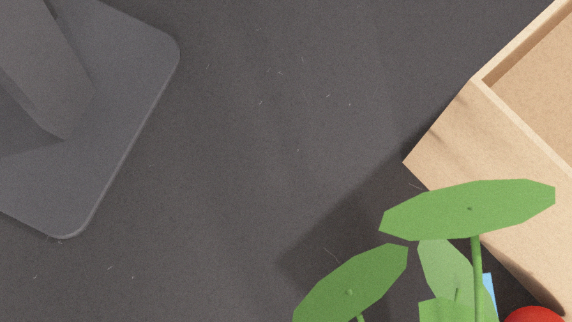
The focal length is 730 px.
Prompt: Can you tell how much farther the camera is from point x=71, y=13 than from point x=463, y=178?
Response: I'd say 101 mm.

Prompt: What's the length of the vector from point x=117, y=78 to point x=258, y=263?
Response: roughly 219 mm

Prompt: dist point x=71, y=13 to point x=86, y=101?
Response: They're about 95 mm apart.

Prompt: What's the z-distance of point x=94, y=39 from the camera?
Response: Roughly 697 mm from the viewpoint.

